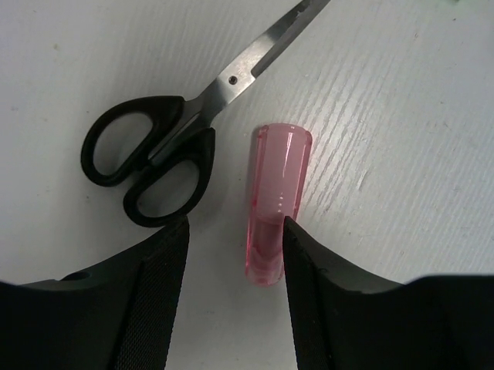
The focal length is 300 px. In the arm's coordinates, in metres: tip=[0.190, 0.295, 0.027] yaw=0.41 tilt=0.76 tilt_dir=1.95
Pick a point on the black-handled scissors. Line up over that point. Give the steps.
Black-handled scissors: pixel (181, 136)
Where the gripper would land: (234, 217)
Gap right in the image ≈ -0.026 m
Gap up in the image ≈ 0.042 m
Image right, in the arm's axes = (cos(yaw), sin(yaw)) = (cos(0.41), sin(0.41)) = (0.917, 0.399)
Image up, in the arm's axes = (-sin(yaw), cos(yaw)) = (-0.399, 0.917)
Move = gap right × image right + gap up × image up = -0.026 × (0.917, 0.399) + 0.042 × (-0.399, 0.917) = (-0.041, 0.028) m
New position = tip + move = (0.190, 0.295) + (-0.041, 0.028) = (0.149, 0.323) m
Length of the move = √((-0.041)² + 0.028²) = 0.050 m
Lined up before moving (within 0.02 m)? 0.050 ≥ 0.02, so no
